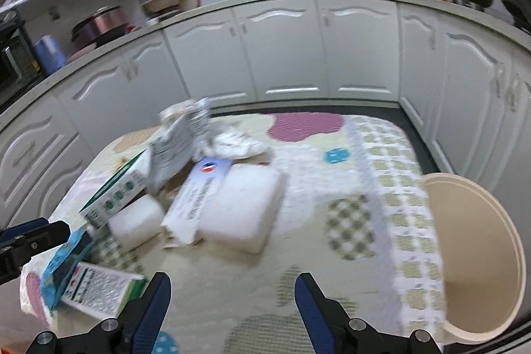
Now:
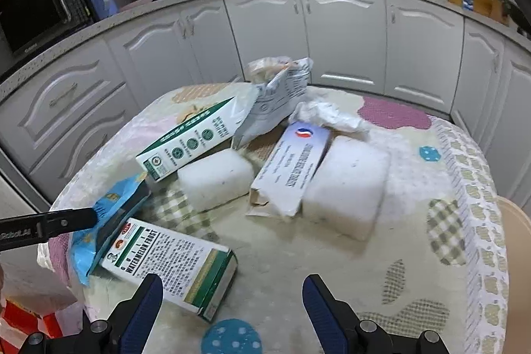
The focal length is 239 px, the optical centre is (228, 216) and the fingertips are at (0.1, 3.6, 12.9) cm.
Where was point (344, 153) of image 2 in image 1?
[235, 179]
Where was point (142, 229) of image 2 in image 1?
[87, 269]
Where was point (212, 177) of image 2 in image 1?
[132, 222]
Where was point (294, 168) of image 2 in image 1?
[195, 202]
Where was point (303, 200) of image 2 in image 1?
[199, 229]
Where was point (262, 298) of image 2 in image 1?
[176, 312]
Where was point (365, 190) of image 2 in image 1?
[250, 210]
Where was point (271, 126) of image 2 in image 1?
[178, 169]
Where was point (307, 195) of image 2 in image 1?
[201, 224]
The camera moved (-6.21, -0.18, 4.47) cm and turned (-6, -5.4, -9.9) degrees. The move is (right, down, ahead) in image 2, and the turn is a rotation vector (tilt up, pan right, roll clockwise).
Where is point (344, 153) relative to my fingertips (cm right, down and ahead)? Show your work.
In image 1: (235, 179)
Lens distortion: too large to triangulate
Depth ≈ 18.2 cm
Right of the camera ≈ 9.9 cm
Down from the camera ≈ -5.5 cm
Offset = (right, down, depth) − fingertips = (9.9, -5.5, 18.2) − (0.1, 3.6, 12.9) = (9.8, -9.1, 5.3) cm
Between the fingers? no
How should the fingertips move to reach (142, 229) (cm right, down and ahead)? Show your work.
In image 1: (87, 269)
Lens distortion: too large to triangulate
Depth ≈ 18.5 cm
Right of the camera ≈ -7.0 cm
Down from the camera ≈ 1.0 cm
Offset = (right, down, depth) − fingertips = (-7.0, 1.0, 18.5) − (0.1, 3.6, 12.9) = (-7.1, -2.6, 5.6) cm
Between the fingers? no
